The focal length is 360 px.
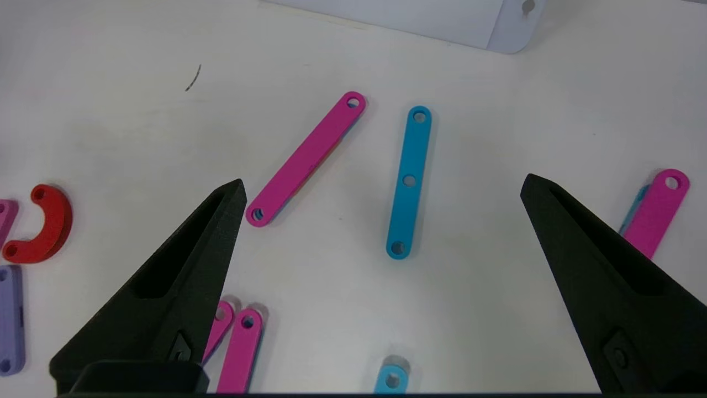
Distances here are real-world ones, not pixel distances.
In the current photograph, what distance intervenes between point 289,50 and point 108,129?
0.17 meters

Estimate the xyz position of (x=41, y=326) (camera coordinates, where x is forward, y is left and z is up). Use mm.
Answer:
(285, 252, -99)

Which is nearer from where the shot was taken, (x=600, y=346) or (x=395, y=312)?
(x=600, y=346)

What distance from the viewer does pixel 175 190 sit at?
0.29 meters

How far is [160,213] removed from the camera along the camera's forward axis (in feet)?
0.95

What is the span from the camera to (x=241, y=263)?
27.5cm

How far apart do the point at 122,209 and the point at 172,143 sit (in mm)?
68

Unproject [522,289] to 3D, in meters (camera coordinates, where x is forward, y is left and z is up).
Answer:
(0.248, -0.115, -0.059)

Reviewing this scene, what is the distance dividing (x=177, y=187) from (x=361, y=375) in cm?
20.6

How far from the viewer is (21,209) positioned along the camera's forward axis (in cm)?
30.8

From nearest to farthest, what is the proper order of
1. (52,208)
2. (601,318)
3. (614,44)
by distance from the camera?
(601,318) < (614,44) < (52,208)

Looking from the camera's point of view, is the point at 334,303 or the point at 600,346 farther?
the point at 334,303

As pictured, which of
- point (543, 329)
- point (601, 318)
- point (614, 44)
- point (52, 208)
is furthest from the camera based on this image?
point (52, 208)

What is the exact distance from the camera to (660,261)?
24.1 cm

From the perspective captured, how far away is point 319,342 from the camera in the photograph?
0.845ft

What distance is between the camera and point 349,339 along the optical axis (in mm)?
255

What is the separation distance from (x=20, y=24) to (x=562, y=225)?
0.49 m

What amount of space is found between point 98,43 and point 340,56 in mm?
230

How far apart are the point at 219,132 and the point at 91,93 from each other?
0.13 meters

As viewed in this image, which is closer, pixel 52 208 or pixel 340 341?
pixel 340 341

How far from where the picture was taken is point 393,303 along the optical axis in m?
0.26

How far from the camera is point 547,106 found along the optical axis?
0.27 meters

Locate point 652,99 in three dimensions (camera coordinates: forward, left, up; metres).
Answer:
(0.261, -0.217, 0.077)
